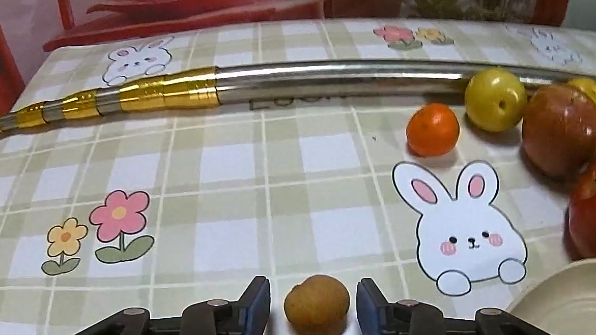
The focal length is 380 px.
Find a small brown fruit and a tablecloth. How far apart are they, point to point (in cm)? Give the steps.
Small brown fruit: at (317, 305), depth ~ 15.0 cm
Tablecloth: at (237, 177), depth ~ 23.5 cm
Offset across the image ~ 7.4 cm
Depth offset = 23.5 - 15.0 = 8.5 cm
Total distance = sqrt(offset across the image**2 + depth offset**2) = sqrt(7.4**2 + 8.5**2) = 11.3 cm
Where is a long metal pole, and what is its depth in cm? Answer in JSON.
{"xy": [344, 78], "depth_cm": 26.9}
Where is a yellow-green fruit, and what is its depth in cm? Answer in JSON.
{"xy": [496, 99], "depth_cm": 23.6}
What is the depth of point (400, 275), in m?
0.193
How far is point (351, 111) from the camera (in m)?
0.274
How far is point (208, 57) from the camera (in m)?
0.329
